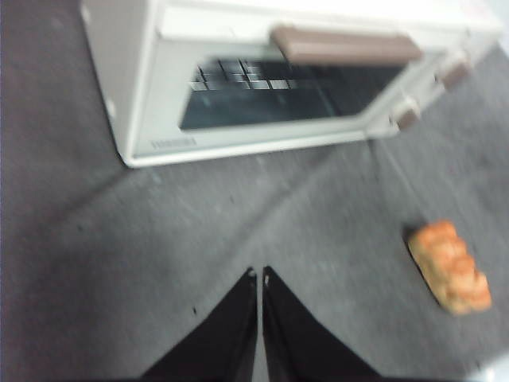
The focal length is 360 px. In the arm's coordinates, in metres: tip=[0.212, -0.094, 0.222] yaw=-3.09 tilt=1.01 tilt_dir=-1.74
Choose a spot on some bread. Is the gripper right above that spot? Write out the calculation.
Bread: at (452, 267)
Where the gripper would land: (177, 365)
Gap right in the picture ≈ 0.284 m
Gap up in the picture ≈ 0.109 m
Picture right, in the arm's axes = (cos(yaw), sin(yaw)) = (cos(-3.09), sin(-3.09)) = (-0.999, -0.052)
Picture up, in the arm's axes = (-sin(yaw), cos(yaw)) = (0.052, -0.999)
Move = gap right × picture right + gap up × picture up = 0.284 × (-0.999, -0.052) + 0.109 × (0.052, -0.999) = (-0.278, -0.124) m
Target = tip + move = (0.212, -0.094) + (-0.278, -0.124) = (-0.066, -0.218) m
Length of the move = √((-0.278)² + (-0.124)²) = 0.304 m
Lined up (within 0.02 m)? 0.304 ≥ 0.02, so no
